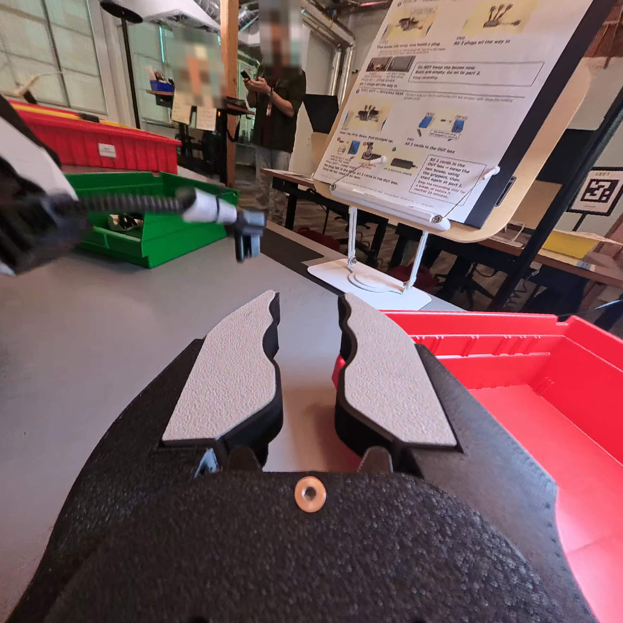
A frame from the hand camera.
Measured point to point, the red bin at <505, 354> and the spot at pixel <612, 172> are 2.597 m apart.
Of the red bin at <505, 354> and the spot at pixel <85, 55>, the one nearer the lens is the red bin at <505, 354>.
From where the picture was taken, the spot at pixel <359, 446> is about 0.073 m away.
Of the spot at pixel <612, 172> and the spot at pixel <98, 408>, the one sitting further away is the spot at pixel <612, 172>.
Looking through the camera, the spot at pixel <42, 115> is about 0.803 m away.
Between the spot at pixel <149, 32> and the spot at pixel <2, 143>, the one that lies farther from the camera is the spot at pixel <149, 32>.
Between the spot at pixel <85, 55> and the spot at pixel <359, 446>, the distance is 7.795 m.
